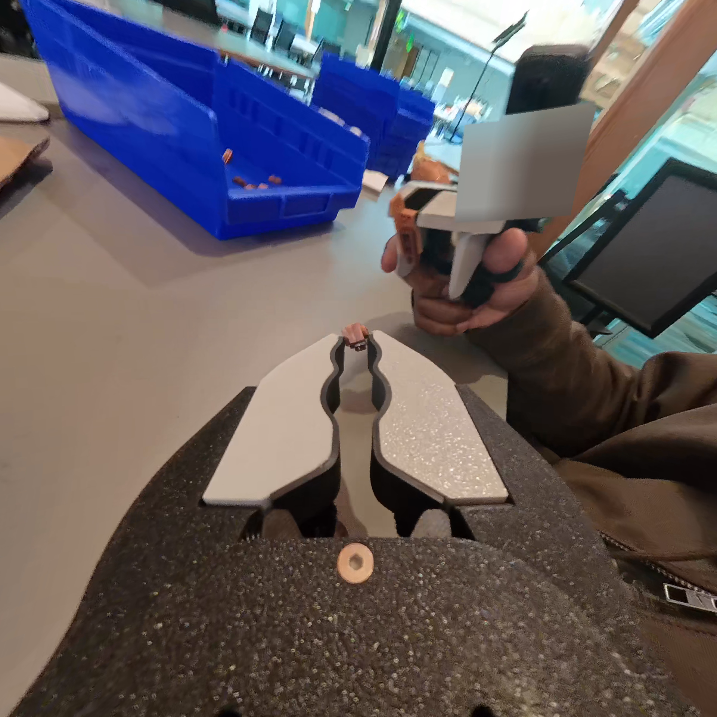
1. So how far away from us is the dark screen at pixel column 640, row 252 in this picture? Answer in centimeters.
70.2 centimeters
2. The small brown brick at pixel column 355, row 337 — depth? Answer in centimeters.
13.5 centimeters
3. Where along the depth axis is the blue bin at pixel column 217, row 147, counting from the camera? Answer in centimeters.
22.6 centimeters
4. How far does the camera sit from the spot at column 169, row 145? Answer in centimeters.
25.8 centimeters
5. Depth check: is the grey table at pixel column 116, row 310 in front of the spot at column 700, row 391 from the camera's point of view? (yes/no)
yes
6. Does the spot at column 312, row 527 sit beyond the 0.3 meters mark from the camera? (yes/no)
no
